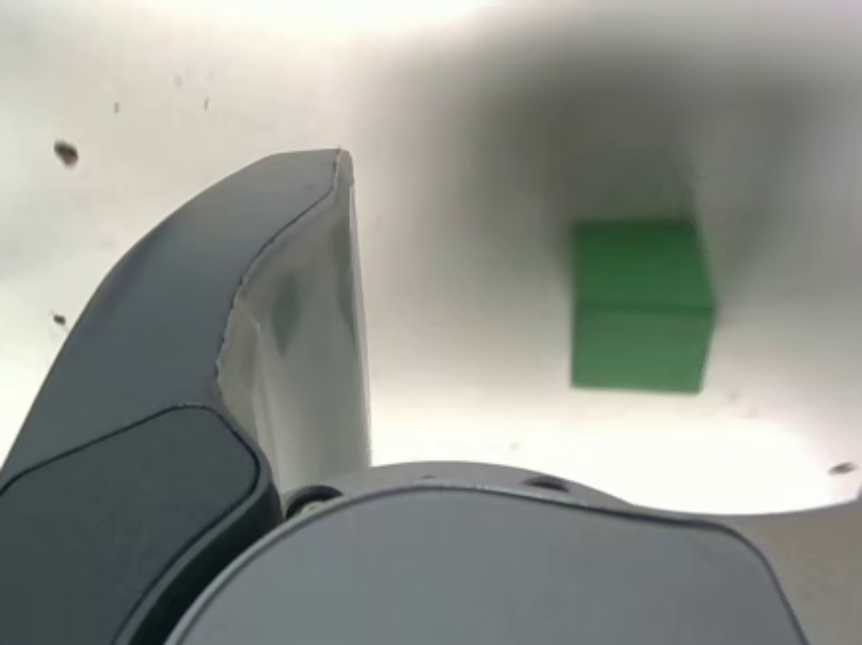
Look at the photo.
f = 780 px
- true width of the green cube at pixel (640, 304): 4.1 centimeters
